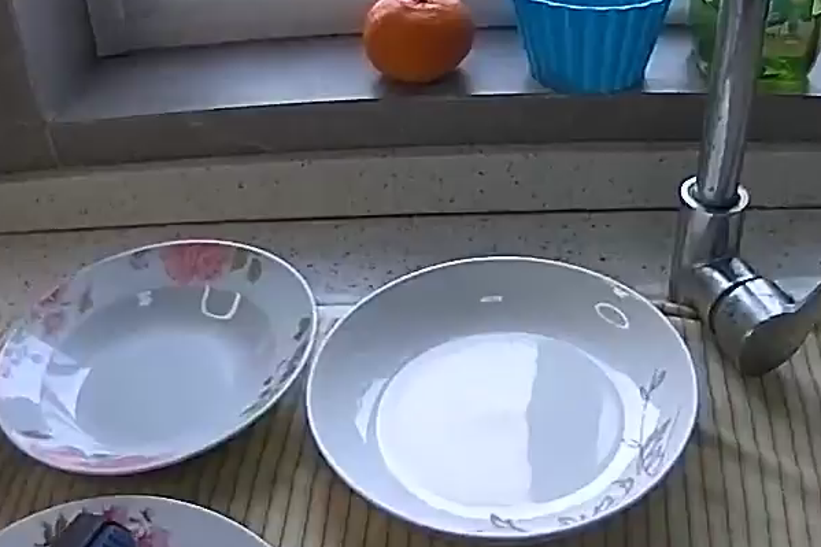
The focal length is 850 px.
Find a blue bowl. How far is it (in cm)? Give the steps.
Location: (598, 33)
Endpoints: (517, 22), (664, 22)
Size in pixels = 664 - 517 = 147 px
True size ~ 9.4 cm
Depth = focal length * true size / size in pixels = 850 * 9.4 / 147 = 54.4 cm
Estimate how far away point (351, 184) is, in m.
0.58
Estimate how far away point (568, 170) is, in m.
0.57
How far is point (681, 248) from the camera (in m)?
0.45
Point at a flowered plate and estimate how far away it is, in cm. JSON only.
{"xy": [163, 350], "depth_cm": 44.4}
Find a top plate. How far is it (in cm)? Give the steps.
Location: (491, 399)
Endpoints: (307, 399), (696, 399)
Size in pixels = 696 - 307 = 389 px
True size ~ 17.9 cm
Depth = focal length * true size / size in pixels = 850 * 17.9 / 389 = 39.1 cm
